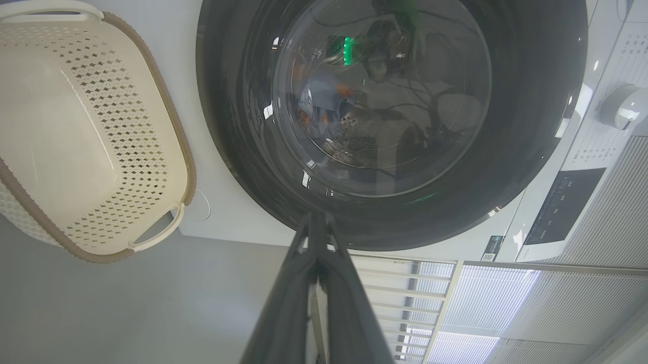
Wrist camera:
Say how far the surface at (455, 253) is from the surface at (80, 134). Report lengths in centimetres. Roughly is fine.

Looks like 65cm.

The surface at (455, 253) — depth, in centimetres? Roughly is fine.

Maybe 44cm.

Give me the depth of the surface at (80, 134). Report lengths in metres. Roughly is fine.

The surface at (80, 134) sits about 0.37m away.

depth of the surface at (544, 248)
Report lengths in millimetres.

Around 411mm.

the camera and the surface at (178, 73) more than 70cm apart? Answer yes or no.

No.

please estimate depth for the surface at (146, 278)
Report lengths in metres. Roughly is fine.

Close to 0.48m.

